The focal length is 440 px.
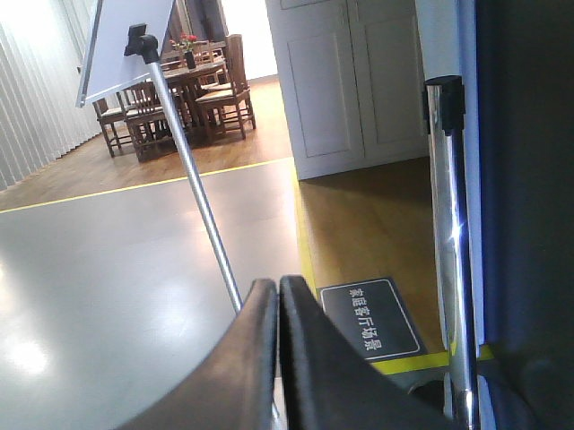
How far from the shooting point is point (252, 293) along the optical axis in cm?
10.5

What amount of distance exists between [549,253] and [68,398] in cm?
148.8

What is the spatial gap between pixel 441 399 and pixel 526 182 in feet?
2.110

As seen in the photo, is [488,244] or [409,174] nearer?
[488,244]

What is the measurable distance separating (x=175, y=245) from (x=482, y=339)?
1.624 metres

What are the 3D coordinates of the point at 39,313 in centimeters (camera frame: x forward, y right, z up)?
(206.9, -108.7, -54.3)

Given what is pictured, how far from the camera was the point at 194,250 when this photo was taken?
232.4cm

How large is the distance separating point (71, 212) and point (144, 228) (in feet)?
3.183

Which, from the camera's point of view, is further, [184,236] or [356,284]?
[184,236]

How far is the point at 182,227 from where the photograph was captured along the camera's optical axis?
2.639 metres

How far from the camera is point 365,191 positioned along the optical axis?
2659mm

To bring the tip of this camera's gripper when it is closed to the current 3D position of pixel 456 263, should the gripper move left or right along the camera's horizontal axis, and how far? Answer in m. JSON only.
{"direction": "right", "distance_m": 0.358}

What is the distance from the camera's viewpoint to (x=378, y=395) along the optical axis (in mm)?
65

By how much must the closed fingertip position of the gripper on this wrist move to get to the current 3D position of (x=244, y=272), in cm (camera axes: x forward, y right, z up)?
(191.4, -13.8, -32.0)

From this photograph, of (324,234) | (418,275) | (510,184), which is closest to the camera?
(510,184)

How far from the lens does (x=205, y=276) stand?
2.059 metres

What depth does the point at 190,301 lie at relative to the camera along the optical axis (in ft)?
6.199

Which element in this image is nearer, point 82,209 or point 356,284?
point 356,284

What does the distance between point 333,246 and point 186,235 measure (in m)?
0.884

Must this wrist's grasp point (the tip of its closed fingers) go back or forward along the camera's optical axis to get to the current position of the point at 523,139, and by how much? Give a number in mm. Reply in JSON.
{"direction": "forward", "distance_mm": 743}

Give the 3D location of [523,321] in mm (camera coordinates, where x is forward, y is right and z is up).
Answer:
(993, 556, -278)

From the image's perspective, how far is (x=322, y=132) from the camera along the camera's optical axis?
3.001 metres

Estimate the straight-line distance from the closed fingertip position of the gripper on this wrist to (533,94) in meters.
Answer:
0.854

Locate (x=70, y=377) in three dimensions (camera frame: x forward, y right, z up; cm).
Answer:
(159.2, -72.5, -64.5)

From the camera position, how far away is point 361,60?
2.773m

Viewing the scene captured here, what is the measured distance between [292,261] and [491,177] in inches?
45.61

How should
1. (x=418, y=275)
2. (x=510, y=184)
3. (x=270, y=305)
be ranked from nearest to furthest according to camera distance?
(x=270, y=305) → (x=510, y=184) → (x=418, y=275)
